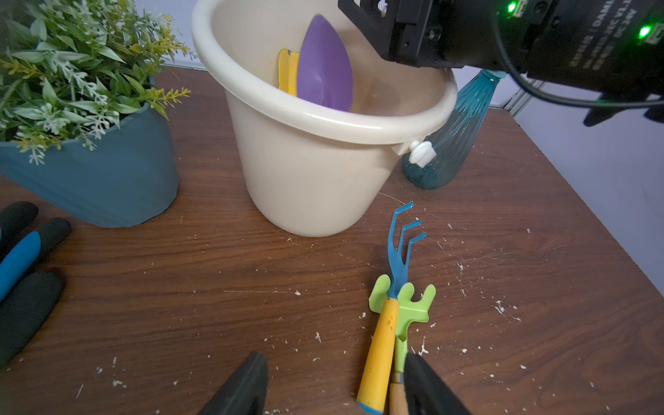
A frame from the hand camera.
Of the lime-green rake @ [413, 305] and the spot at [445, 189], which lies nearer to the camera? Use a full sentence.
Between the spot at [445, 189] and the lime-green rake @ [413, 305], the nearer to the camera turns out to be the lime-green rake @ [413, 305].
Of the purple trowel @ [325, 71] and the teal spray bottle @ [452, 133], which lies nearer to the camera? Use a full sentence.
Between the teal spray bottle @ [452, 133] and the purple trowel @ [325, 71], the nearer to the camera turns out to be the purple trowel.
Of the spot at [187, 185] and the cream bucket @ [323, 122], which lies nearer to the camera? Use a full sentence.
Between the cream bucket @ [323, 122] and the spot at [187, 185], the nearer to the camera turns out to be the cream bucket @ [323, 122].
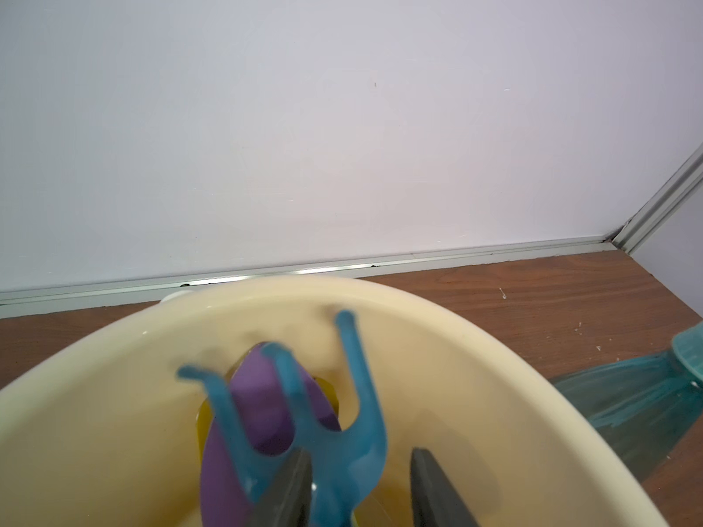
Of the spot at [193, 127] and the spot at [566, 429], which lies nearer to the camera? Use a full sentence.
Between the spot at [566, 429] and the spot at [193, 127], the nearer to the camera turns out to be the spot at [566, 429].
Of the spot at [190, 365] and the spot at [282, 40], which lies nearer to the camera? Use a full sentence.
Between the spot at [282, 40] and the spot at [190, 365], the nearer to the camera turns out to be the spot at [190, 365].
Of the spot at [175, 251] and the spot at [625, 230], which lies nearer to the camera? Use a full sentence.
Between the spot at [625, 230] and the spot at [175, 251], the nearer to the camera turns out to be the spot at [175, 251].
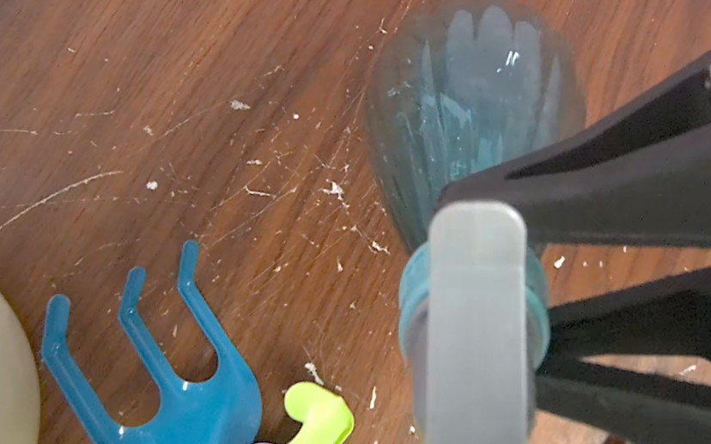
Of the spot at [238, 70] and the spot at [584, 222], which lies nearer to the camera? Use a full sentence.
Between the spot at [584, 222] and the spot at [238, 70], the nearer to the camera turns out to be the spot at [584, 222].
Of the blue rake @ [179, 404] and the spot at [688, 428], which lies nearer to the camera? Use a full sentence.
Between the spot at [688, 428] and the blue rake @ [179, 404], the nearer to the camera turns out to be the spot at [688, 428].
Of the spot at [197, 79] and the spot at [556, 379], which lies nearer to the camera? Use a full sentence.
Between the spot at [556, 379] and the spot at [197, 79], the nearer to the camera turns out to be the spot at [556, 379].
